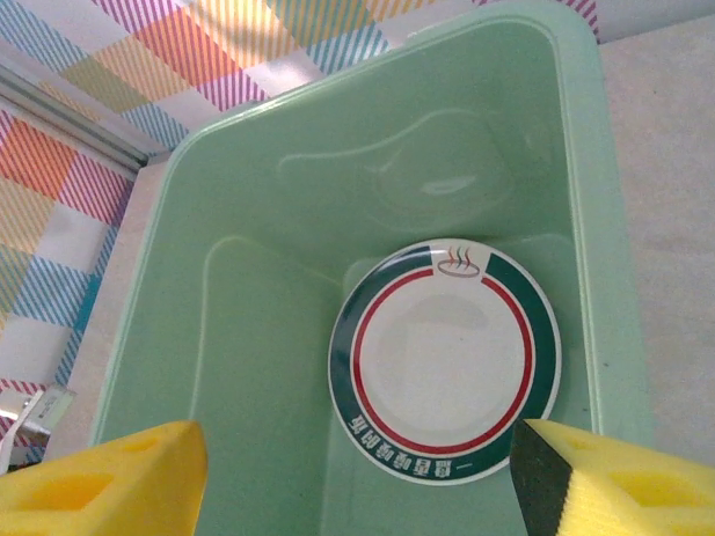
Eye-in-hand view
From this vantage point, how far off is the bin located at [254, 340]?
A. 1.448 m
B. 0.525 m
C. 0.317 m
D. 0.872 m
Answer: C
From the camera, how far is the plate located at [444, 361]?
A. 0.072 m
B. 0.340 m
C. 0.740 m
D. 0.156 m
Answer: B
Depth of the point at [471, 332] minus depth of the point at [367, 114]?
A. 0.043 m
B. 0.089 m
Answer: B
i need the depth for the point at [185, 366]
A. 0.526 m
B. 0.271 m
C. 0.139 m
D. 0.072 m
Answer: B
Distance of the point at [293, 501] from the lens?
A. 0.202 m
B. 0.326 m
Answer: B
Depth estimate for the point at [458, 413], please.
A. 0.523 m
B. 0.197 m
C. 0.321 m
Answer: C
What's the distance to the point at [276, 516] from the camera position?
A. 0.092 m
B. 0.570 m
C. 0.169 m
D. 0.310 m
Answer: D
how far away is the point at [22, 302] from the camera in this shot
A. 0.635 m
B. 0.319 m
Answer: A
